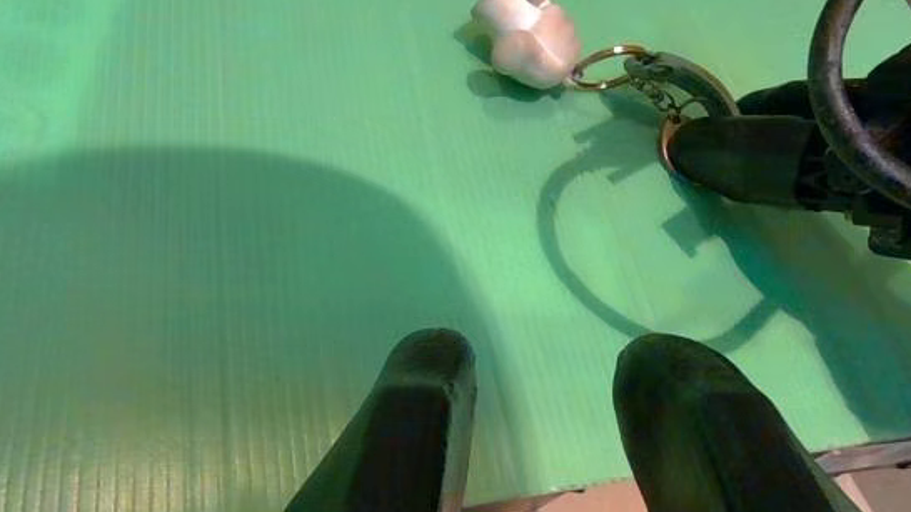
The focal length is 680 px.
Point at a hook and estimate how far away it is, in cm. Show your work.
Location: (524, 30)
Opposite edges: (492, 66), (560, 7)
Apparent size = √((560 - 492)² + (66 - 7)²) = 90 px
Actual size ≈ 2.7 cm
Depth = focal length · actual size / apparent size = 680 · 2.7 / 90 = 20.4 cm
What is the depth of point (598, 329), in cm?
19.1
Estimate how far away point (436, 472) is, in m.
0.07
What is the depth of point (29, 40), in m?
0.17
